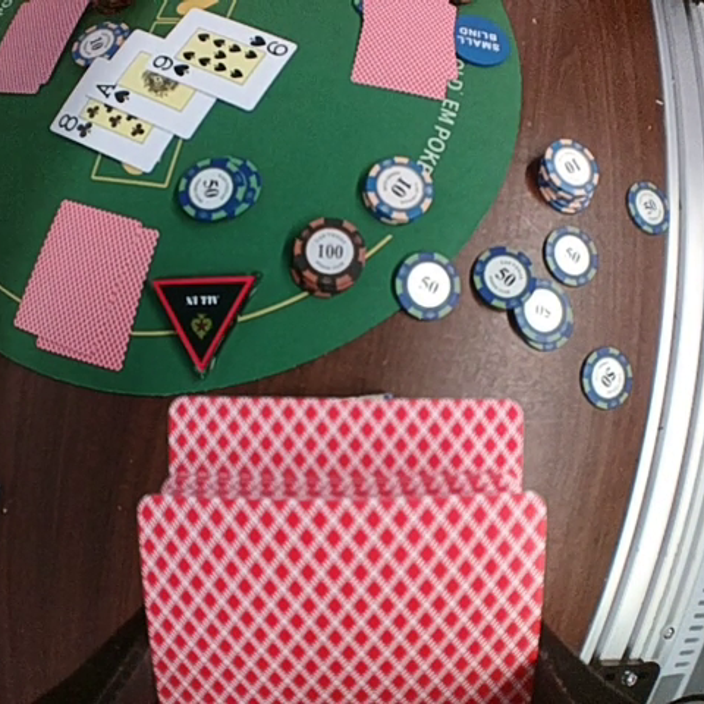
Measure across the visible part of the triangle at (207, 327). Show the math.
True span ≈ 5.1 cm
Endpoints: (205, 278), (209, 367)
Span in pixels = √((209 - 205)² + (367 - 278)²) = 89 px
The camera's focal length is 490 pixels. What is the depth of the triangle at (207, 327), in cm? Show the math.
Distance from the camera = focal length · true span / span in pixels = 490 · 5.1 / 89 = 28.1 cm
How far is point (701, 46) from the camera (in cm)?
30.1
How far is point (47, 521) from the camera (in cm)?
27.5
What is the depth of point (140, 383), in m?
0.28
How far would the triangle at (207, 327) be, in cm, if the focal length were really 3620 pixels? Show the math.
Distance from the camera = focal length · true span / span in pixels = 3620 · 5.1 / 89 = 207.4 cm
